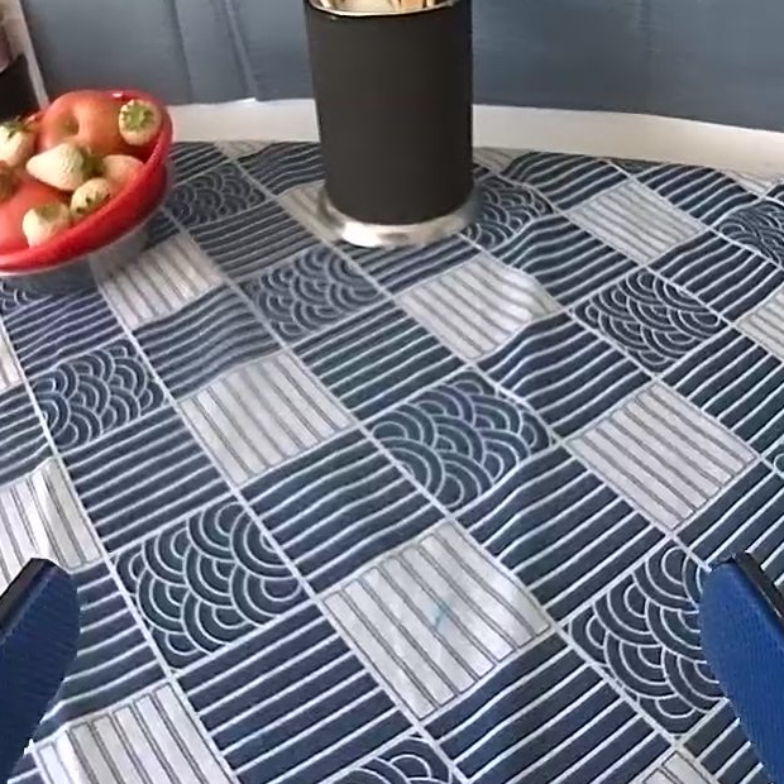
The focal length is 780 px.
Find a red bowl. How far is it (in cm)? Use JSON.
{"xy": [132, 205], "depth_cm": 47.2}
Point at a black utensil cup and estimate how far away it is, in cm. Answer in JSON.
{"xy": [392, 80], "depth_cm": 45.1}
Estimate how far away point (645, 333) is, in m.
0.445
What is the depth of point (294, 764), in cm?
27.7
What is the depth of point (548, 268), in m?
0.493
